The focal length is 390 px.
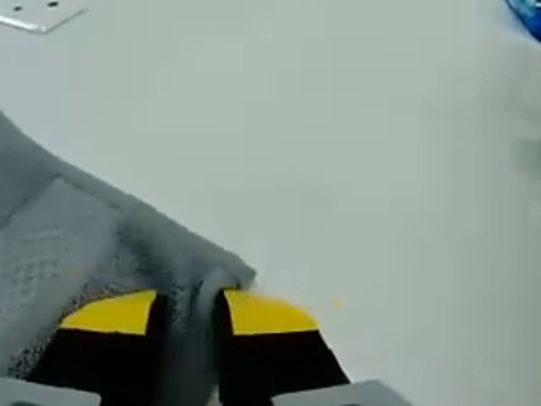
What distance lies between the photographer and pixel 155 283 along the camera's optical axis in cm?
12.6

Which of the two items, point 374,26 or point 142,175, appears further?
point 374,26

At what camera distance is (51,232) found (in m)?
0.13

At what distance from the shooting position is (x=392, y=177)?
0.599ft

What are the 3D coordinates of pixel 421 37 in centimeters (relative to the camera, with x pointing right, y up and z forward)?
(13.3, 12.8, 28.7)

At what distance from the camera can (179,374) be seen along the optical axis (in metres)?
0.11

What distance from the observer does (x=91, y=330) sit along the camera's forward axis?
0.281ft

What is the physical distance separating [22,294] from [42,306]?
1.0cm

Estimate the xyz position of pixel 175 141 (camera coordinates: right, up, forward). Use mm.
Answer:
(-45, 29, 178)

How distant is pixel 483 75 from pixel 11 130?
0.33 meters

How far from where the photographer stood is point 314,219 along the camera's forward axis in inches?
6.37

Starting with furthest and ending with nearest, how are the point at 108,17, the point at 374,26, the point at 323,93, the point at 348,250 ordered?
the point at 374,26 → the point at 108,17 → the point at 323,93 → the point at 348,250

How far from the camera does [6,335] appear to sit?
0.343 feet

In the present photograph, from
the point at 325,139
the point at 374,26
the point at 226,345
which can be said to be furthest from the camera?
the point at 374,26

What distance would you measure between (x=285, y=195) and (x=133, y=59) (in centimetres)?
13.4

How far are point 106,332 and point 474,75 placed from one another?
292 mm

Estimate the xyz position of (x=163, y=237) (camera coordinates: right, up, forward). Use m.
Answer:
(-0.038, -0.013, 0.138)

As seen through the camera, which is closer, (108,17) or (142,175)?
(142,175)

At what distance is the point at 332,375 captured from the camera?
79 millimetres

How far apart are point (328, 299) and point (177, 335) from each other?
5.6cm

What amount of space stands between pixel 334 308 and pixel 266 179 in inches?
2.56

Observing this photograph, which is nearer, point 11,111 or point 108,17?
point 11,111

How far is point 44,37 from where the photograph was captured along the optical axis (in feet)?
0.73
